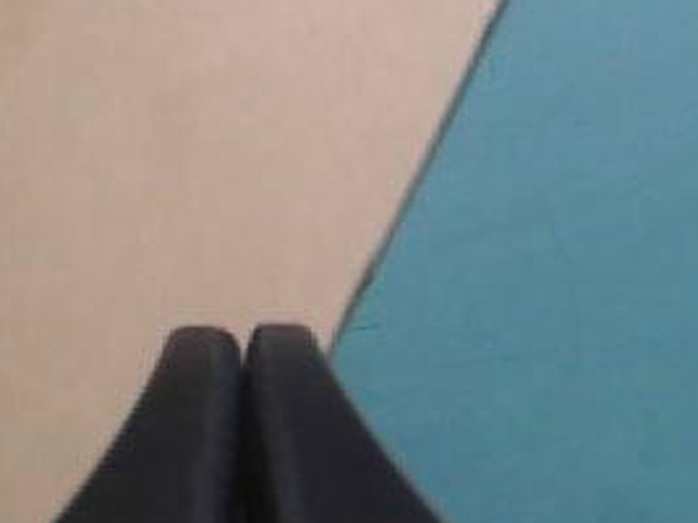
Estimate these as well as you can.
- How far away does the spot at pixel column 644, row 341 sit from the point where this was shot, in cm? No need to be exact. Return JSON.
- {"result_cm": 29}
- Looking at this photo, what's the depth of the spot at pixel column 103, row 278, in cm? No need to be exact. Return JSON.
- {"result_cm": 27}
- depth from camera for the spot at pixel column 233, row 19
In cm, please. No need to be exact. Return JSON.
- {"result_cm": 31}
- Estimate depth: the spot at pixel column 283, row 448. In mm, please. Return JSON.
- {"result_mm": 97}
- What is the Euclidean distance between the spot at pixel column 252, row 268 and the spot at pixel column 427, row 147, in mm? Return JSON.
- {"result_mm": 55}
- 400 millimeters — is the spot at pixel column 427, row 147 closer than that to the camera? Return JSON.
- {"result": true}
